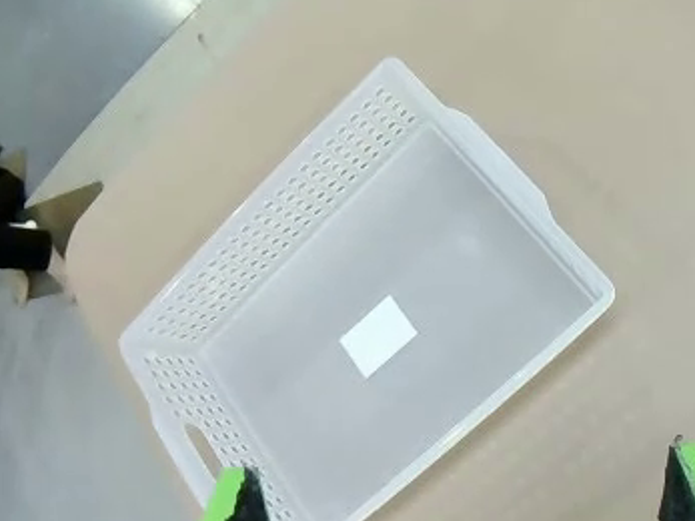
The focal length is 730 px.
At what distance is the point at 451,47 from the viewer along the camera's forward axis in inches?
20.16

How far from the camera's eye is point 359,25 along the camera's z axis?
0.551m

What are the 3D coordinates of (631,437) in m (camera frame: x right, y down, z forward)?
(0.173, 0.111, 0.415)

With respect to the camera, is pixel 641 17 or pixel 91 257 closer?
pixel 641 17

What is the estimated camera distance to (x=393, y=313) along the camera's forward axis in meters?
0.502

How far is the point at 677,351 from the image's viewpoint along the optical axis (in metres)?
0.409

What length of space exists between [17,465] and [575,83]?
1951mm

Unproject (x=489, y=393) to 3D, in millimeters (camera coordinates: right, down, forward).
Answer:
(91, 87, 461)

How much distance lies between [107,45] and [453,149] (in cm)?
178.3

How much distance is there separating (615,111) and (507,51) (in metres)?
0.091

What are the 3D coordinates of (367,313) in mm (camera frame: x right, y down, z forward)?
(14, 37, 511)

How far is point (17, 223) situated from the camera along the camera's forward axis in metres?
1.863

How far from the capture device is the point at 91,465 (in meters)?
1.746

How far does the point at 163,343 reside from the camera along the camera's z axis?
539mm

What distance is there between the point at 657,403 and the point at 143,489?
4.872ft

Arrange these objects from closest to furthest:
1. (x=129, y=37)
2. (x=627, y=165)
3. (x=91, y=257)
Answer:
(x=627, y=165), (x=91, y=257), (x=129, y=37)

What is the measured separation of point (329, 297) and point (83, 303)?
26.1cm

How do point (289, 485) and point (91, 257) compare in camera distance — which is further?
point (91, 257)

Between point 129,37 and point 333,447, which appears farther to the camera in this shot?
point 129,37

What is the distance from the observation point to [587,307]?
440 mm

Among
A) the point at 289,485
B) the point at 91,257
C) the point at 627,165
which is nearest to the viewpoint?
the point at 627,165

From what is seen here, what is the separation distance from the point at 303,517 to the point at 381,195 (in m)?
0.242

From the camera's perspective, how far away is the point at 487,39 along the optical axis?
500mm
